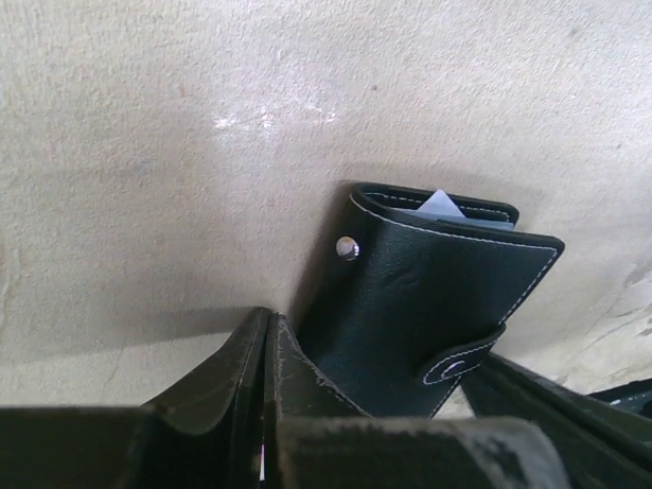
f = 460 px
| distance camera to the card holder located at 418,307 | 6 inches. |
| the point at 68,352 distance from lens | 5 inches. |
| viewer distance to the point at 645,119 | 6 inches. |
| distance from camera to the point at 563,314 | 9 inches. |
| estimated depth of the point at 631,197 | 7 inches. |
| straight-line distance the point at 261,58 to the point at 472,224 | 3 inches. |
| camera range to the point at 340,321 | 6 inches. |
